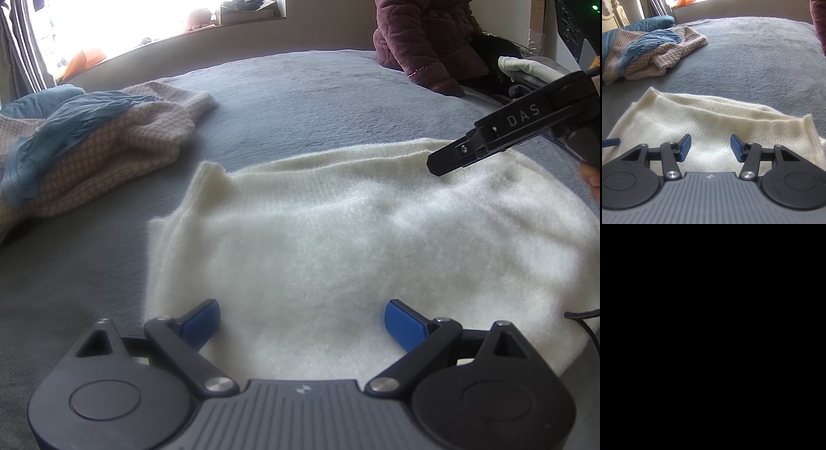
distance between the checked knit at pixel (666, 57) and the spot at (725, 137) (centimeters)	31
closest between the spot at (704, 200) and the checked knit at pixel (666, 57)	spot at (704, 200)
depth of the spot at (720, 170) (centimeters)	15
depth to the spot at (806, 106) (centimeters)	19
